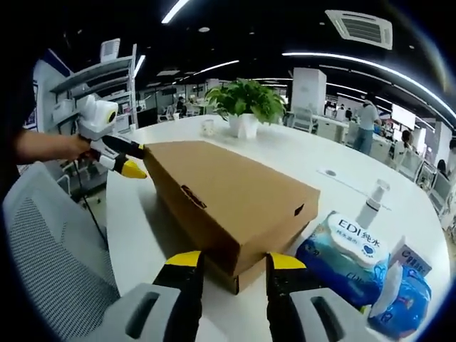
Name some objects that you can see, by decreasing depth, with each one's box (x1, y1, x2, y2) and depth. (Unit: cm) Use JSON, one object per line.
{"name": "gray mesh chair", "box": [291, 107, 314, 133], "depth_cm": 284.3}
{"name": "gray mesh chair", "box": [345, 121, 359, 147], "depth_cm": 198.8}
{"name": "glass cup", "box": [202, 120, 214, 137], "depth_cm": 73.7}
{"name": "green potted plant", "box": [206, 79, 284, 138], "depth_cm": 55.1}

